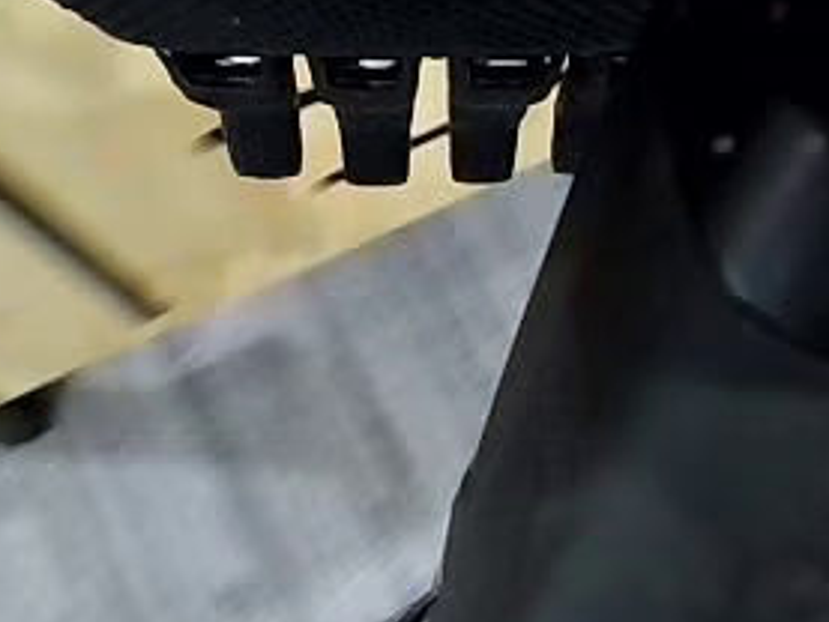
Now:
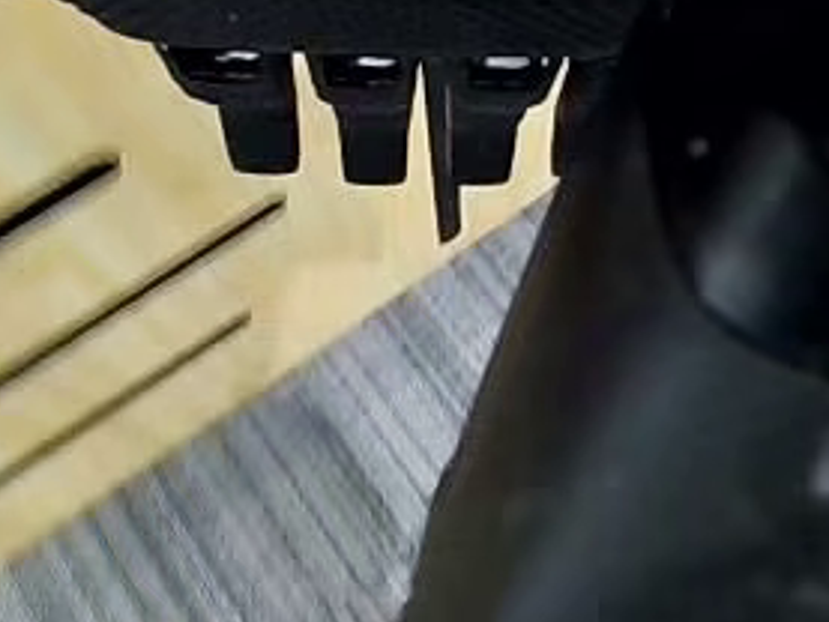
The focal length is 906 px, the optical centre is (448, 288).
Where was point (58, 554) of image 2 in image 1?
[335, 282]
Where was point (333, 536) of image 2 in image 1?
hidden
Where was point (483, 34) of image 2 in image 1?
on the gripper
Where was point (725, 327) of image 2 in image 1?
on the gripper
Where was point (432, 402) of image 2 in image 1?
hidden
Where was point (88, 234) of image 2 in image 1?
out of view
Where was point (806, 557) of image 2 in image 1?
on the gripper
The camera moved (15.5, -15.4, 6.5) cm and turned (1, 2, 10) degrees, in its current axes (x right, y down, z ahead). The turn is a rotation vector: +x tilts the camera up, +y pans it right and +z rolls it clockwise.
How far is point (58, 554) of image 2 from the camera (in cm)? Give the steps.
Same point in image 1: (335, 282)
Lens distortion: small
Corrected for the turn = (335, 282) rotated by (-1, -2, -10) degrees = (305, 320)
Parallax in x = 305 - 58 = 247 px
Pixels from centre = 305 - 448 = -143 px
Depth = (focal length · move right - pixels from centre · move ahead) / parallax = (906 · 15.5 - (-143) · 6.5) / 247 = (14043 - (-929.5)) / 247 = 14972.5 / 247 = 60.6 cm
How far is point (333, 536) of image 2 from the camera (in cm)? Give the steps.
Same point in image 1: hidden, so can't triangulate
Estimated depth ≈ 59.5 cm
